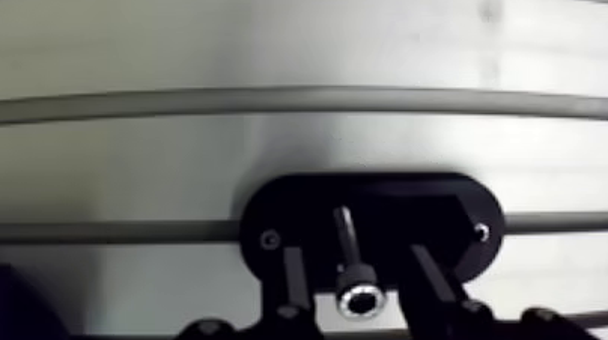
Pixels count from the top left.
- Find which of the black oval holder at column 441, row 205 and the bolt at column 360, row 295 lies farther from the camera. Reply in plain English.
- The black oval holder is the farther one.
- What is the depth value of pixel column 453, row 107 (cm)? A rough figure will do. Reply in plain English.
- 22 centimeters or so.
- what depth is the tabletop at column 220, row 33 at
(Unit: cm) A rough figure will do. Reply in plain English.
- Maybe 20 centimeters.
